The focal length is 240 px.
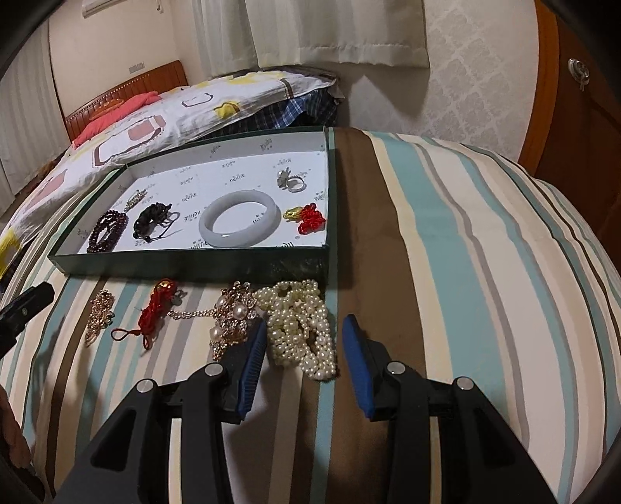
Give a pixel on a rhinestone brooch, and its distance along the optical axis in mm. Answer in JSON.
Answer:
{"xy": [233, 314], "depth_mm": 125}

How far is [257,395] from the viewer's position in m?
0.110

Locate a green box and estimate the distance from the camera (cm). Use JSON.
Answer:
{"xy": [194, 263], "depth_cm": 14.1}

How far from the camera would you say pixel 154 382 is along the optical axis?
6.3 centimetres

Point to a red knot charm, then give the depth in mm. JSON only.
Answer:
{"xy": [306, 219], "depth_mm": 184}

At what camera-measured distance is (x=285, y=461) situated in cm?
8.6

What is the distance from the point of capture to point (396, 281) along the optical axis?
14.6cm

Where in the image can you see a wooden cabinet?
[574,97]

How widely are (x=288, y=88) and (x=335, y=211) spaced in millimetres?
778

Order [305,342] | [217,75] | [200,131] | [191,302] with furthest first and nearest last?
[217,75] → [200,131] → [191,302] → [305,342]

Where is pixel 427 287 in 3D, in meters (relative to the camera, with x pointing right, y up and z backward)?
(0.082, -0.014, -0.141)

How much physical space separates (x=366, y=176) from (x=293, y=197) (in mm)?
82

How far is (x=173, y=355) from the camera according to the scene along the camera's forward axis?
12.6cm

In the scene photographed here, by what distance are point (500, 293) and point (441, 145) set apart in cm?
32.1

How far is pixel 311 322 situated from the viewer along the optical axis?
124 millimetres

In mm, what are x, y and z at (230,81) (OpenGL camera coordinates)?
(-317, 804, -770)

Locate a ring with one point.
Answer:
[291, 182]

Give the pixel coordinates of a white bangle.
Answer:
(238,221)

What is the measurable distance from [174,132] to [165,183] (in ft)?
1.427

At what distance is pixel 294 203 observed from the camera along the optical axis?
8.23 inches

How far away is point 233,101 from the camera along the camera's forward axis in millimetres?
613

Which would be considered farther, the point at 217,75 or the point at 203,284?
the point at 217,75

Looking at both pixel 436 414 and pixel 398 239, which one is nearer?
pixel 436 414
